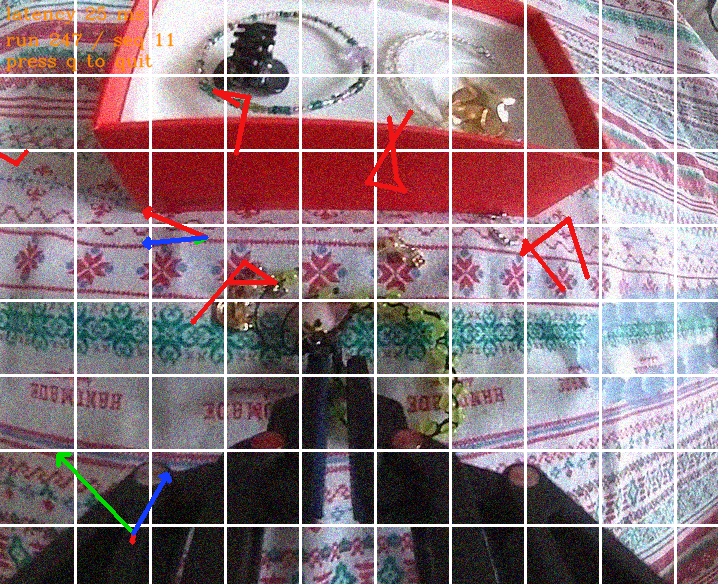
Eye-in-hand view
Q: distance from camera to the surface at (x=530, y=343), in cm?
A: approx. 15.0 centimetres
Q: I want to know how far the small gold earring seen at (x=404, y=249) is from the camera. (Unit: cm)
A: approx. 14.6 centimetres
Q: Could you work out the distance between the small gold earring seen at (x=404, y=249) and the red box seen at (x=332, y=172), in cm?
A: approx. 4.4 centimetres
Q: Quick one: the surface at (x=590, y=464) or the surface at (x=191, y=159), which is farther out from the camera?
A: the surface at (x=590, y=464)
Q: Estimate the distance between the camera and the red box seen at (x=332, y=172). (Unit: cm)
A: approx. 11.7 centimetres
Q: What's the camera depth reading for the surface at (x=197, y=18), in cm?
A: approx. 10.8 centimetres
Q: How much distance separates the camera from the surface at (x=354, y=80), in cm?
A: approx. 12.1 centimetres
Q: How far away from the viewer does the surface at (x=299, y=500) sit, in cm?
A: approx. 6.8 centimetres
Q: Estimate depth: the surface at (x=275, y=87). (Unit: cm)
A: approx. 10.9 centimetres
